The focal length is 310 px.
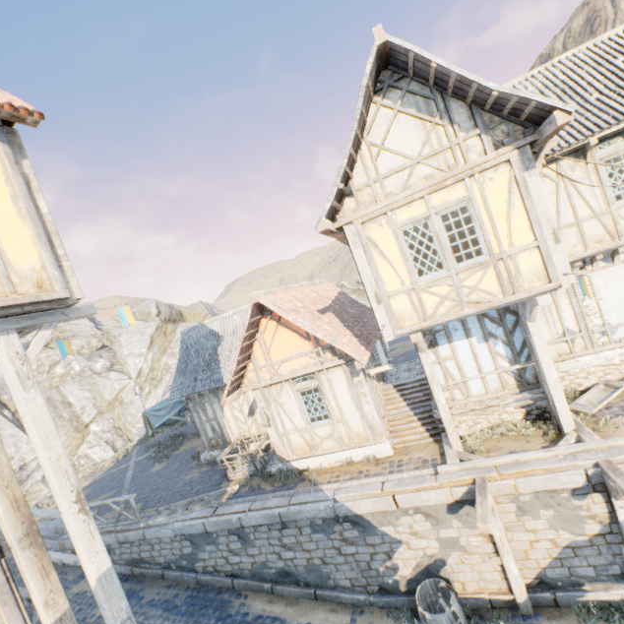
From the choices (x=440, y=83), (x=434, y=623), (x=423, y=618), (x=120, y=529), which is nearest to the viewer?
(x=440, y=83)

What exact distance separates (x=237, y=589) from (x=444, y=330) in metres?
10.7

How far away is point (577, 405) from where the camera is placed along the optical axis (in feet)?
29.0

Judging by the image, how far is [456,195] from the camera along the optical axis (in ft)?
22.8

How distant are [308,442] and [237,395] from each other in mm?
2993

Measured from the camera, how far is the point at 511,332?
29.3ft

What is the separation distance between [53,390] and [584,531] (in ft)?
136

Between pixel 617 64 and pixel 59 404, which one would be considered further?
pixel 59 404

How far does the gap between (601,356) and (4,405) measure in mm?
45674

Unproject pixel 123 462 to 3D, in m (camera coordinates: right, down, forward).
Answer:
(-12.15, 9.68, 20.25)

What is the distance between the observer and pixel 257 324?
10486mm

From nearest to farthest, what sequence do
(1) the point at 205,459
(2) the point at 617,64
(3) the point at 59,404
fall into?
(2) the point at 617,64 → (1) the point at 205,459 → (3) the point at 59,404

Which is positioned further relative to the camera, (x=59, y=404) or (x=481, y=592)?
(x=59, y=404)

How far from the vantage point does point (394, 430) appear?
35.7 feet

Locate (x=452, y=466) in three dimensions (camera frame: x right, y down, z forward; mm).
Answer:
(3650, 4008, 8194)

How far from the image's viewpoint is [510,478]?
741 cm

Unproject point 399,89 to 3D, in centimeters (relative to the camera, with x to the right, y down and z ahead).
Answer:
(191, -488, 692)

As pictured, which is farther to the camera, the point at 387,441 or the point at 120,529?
the point at 120,529

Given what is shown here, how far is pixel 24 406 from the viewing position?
4550 millimetres

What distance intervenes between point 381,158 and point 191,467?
15.5m

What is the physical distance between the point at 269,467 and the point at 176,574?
4722 millimetres

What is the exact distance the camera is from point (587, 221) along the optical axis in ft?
29.1

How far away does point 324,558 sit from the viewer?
30.4 ft
